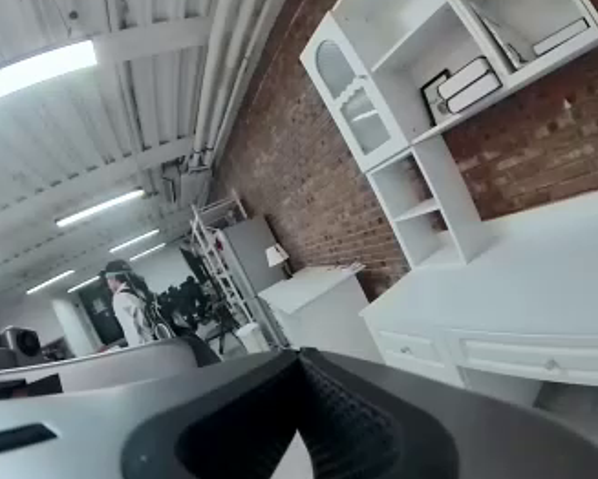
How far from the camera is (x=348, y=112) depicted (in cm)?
115.8

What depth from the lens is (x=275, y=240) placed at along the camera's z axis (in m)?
3.273

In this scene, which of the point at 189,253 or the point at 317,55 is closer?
the point at 317,55

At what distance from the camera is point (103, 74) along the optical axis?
1.760 metres

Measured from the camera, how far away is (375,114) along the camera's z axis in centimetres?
104.2

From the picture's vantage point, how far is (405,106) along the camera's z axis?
3.286ft

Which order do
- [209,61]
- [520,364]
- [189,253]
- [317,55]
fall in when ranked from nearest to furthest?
[520,364], [317,55], [209,61], [189,253]

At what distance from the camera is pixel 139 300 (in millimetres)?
1990

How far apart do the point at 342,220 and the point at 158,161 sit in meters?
2.804

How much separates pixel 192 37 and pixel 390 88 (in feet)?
5.444

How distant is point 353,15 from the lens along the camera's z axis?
98.7cm

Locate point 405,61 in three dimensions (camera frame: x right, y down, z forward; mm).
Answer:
(438, -731, 965)

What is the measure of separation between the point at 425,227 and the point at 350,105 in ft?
2.284

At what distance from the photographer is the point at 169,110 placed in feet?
9.097

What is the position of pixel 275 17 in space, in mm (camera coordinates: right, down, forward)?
(-179, -1583, 1630)

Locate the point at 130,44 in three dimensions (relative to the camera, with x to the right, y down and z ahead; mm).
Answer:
(-1209, -1359, 1522)

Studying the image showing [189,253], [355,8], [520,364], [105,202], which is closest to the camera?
[520,364]

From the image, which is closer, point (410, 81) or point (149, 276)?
point (410, 81)

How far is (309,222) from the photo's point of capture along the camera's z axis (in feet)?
8.356

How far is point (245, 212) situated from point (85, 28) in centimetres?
283.9

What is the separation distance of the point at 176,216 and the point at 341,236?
13.975ft

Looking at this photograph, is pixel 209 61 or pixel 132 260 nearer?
pixel 209 61

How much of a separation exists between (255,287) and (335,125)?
191.0 centimetres
